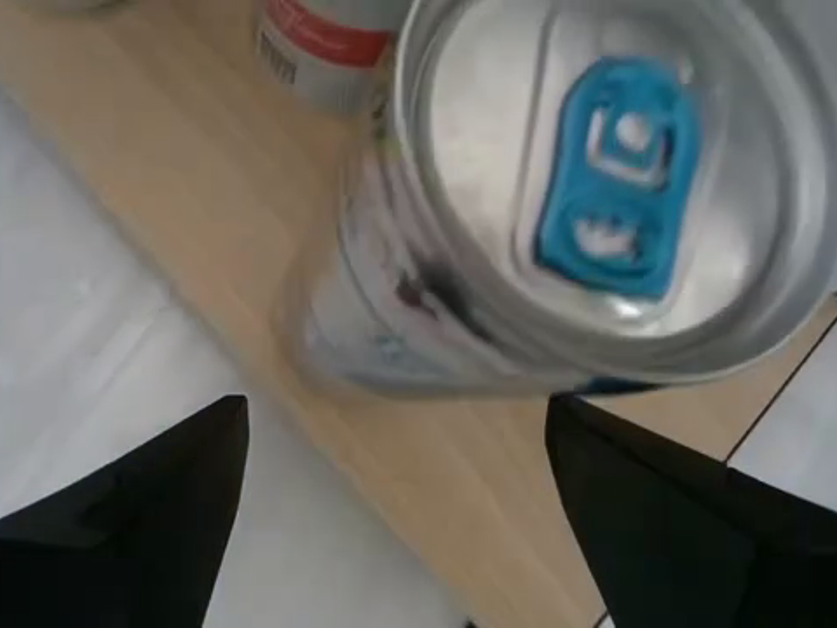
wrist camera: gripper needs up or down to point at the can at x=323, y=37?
Up
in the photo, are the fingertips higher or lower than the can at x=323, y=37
Lower
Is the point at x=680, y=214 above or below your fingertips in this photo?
Above
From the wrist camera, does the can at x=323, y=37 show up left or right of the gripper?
Left
